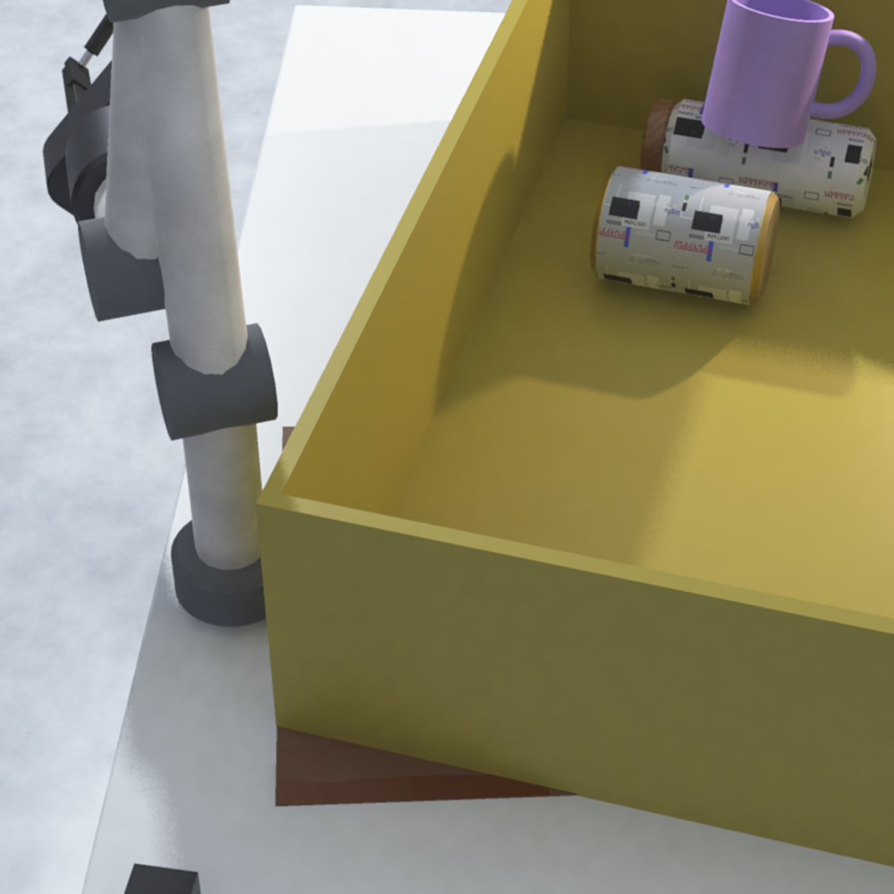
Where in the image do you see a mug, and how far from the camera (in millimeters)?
(777, 71), 1508 millimeters

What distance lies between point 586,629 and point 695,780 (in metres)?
0.113

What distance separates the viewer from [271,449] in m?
1.450

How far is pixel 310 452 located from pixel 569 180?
0.492 metres

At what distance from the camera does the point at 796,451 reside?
1439 millimetres

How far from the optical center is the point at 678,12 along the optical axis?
5.285ft

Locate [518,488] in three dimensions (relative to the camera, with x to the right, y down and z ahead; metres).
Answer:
(0.042, 0.025, 1.418)

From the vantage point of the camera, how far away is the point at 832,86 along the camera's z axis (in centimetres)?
161.5

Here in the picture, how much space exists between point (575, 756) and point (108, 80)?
46.6 cm

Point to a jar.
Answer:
(786,172)

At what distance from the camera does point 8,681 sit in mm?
2141

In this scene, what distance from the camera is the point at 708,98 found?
60.87 inches

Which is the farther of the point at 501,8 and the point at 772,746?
the point at 501,8

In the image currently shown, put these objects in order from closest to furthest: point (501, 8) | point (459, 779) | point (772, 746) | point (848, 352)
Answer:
1. point (772, 746)
2. point (459, 779)
3. point (848, 352)
4. point (501, 8)

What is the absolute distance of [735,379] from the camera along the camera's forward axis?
1.488m

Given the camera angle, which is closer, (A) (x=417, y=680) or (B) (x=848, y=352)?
(A) (x=417, y=680)

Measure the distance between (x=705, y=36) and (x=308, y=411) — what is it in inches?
21.08

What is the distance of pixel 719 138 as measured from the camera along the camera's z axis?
1.585m

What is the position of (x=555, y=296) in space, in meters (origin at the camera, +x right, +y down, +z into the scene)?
(0.071, -0.098, 1.550)
